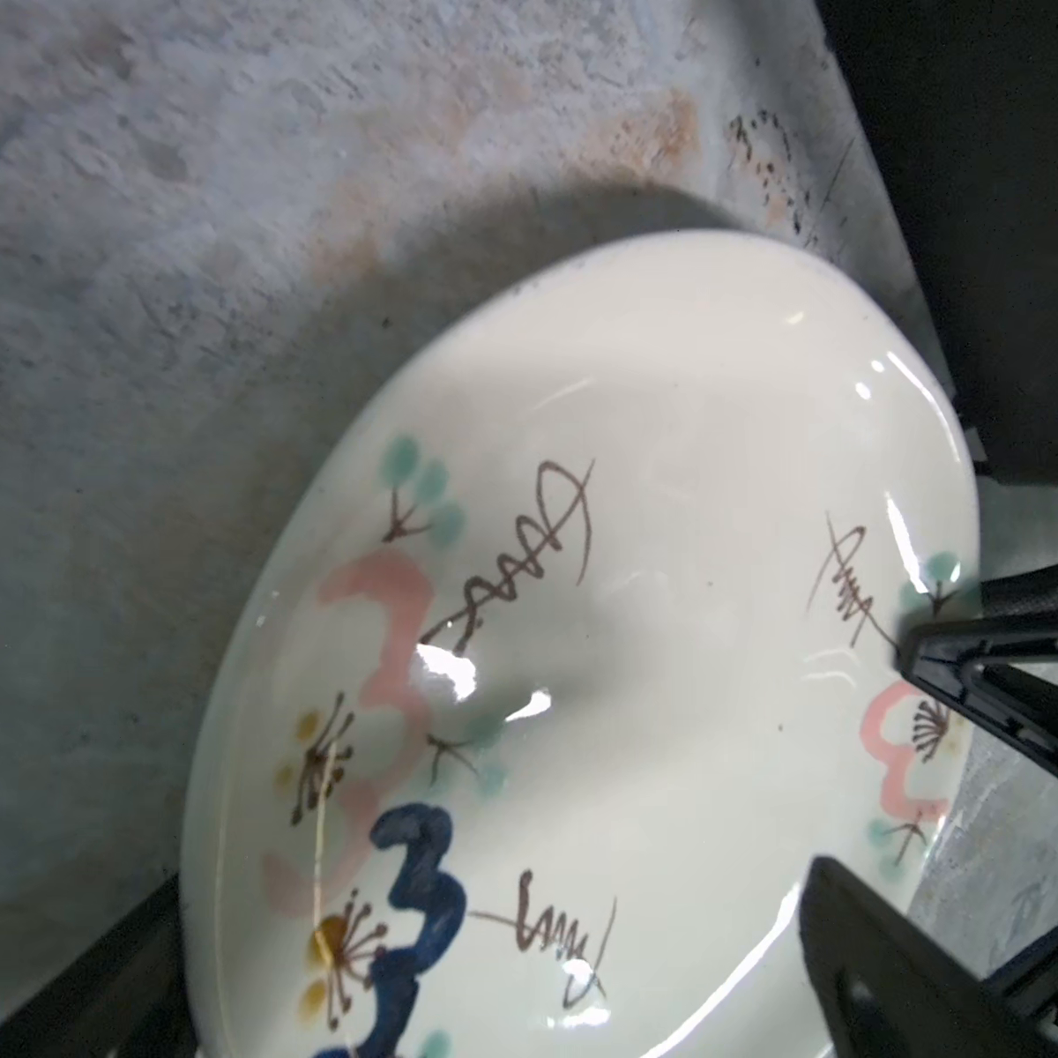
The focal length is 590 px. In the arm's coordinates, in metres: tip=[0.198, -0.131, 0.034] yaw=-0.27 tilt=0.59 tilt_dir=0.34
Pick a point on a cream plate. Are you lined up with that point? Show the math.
Cream plate: at (564, 707)
Where the gripper would land: (458, 816)
Gap right in the image ≈ 0.025 m
Gap up in the image ≈ 0.015 m
Image right, in the arm's axes = (cos(yaw), sin(yaw)) = (cos(-0.27), sin(-0.27)) = (0.964, -0.267)
Image up, in the arm's axes = (-sin(yaw), cos(yaw)) = (0.267, 0.964)
Move = gap right × image right + gap up × image up = 0.025 × (0.964, -0.267) + 0.015 × (0.267, 0.964) = (0.028, 0.008) m
Goal = tip + move = (0.198, -0.131) + (0.028, 0.008) = (0.226, -0.123) m
Distance to move = √(0.028² + 0.008²) = 0.029 m
Lined up (within 0.02 m)? 0.029 ≥ 0.02, so no
